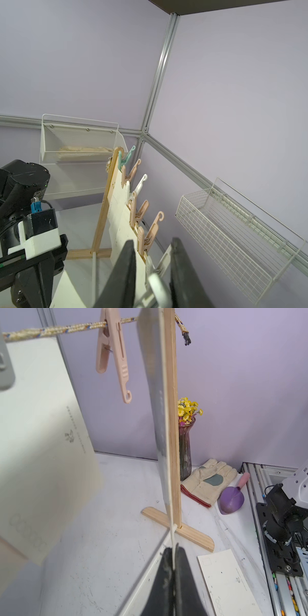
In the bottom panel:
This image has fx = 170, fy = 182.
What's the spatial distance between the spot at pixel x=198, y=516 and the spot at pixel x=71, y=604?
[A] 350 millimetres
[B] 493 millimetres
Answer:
A
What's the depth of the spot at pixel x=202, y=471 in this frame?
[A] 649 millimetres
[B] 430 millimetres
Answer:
A
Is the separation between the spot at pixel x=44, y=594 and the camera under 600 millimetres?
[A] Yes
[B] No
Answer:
A
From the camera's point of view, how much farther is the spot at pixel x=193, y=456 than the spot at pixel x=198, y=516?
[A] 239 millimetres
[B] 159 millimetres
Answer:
A
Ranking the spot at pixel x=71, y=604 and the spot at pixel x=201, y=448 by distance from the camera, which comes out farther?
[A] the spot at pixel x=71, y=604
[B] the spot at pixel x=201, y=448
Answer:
B
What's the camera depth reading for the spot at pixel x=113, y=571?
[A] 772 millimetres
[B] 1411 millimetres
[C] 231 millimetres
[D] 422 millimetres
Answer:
D
